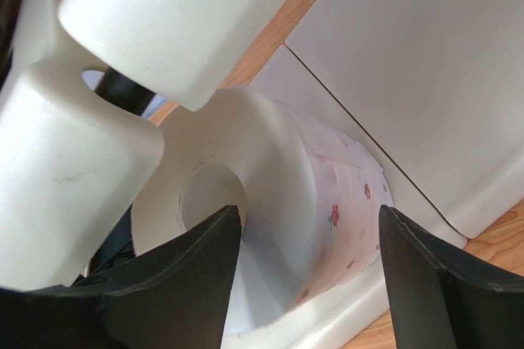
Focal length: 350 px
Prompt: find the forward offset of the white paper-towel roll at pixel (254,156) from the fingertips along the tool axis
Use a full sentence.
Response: The along-axis distance from the fingertips to the white paper-towel roll at pixel (254,156) works out to 2.1 centimeters.

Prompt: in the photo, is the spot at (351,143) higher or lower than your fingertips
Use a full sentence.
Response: In the photo, the spot at (351,143) appears higher than the fingertips.

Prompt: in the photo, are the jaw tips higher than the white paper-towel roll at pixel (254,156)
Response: No.

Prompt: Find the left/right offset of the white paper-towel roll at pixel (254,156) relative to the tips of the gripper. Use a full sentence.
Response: The off-center distance of the white paper-towel roll at pixel (254,156) from the gripper centerline is 2.3 centimeters to the left.

